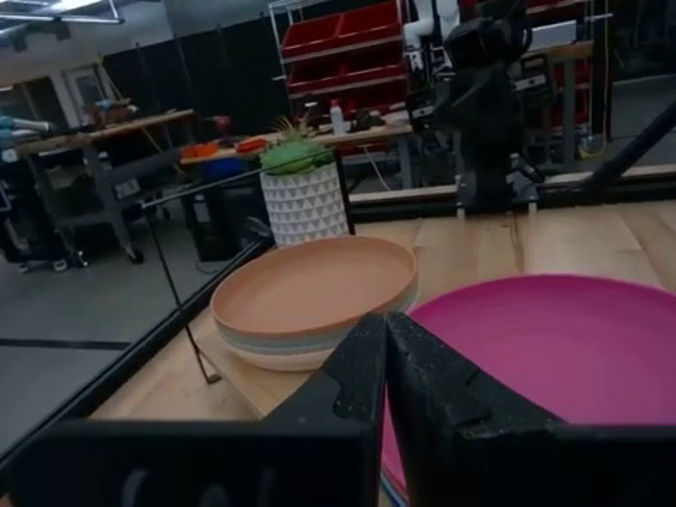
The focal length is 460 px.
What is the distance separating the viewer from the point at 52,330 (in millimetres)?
2631

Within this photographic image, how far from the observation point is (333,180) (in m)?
0.682

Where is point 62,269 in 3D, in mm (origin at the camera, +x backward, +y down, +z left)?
(-3590, 127, 2146)

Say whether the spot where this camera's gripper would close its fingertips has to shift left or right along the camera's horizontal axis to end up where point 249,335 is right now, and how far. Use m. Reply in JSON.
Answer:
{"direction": "left", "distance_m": 0.078}

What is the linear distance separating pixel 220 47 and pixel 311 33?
798 millimetres

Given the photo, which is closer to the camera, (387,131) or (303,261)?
(303,261)

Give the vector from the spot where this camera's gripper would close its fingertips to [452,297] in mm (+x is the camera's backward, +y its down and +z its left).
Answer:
(-191, 9, -63)

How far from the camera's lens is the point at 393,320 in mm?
97

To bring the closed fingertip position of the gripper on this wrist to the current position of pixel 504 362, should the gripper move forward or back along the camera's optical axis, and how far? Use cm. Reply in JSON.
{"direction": "forward", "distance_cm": 16.3}

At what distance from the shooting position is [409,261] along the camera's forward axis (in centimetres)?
41.9

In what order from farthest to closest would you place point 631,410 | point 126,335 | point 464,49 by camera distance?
point 126,335 → point 464,49 → point 631,410

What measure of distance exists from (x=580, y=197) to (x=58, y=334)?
2.764 m

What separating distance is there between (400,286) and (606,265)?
0.267m

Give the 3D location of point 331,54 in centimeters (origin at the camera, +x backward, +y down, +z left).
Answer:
(-340.1, -148.2, 4.5)

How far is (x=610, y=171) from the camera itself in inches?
25.93

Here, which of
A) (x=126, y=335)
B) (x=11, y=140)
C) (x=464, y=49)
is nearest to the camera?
(x=464, y=49)

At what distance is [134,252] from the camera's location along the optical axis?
3327 mm

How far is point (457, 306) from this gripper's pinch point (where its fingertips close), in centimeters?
20.2

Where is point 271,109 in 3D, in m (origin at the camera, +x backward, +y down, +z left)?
(-3.745, -1.176, 0.543)

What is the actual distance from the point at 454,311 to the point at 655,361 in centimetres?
11.4

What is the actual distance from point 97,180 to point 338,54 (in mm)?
1958

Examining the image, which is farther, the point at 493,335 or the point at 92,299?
the point at 92,299

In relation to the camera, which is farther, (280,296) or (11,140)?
(11,140)

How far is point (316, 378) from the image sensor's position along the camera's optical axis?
7.1 centimetres

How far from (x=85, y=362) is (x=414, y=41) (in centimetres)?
235.7

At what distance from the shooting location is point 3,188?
3514mm

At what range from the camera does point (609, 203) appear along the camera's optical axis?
0.669 m
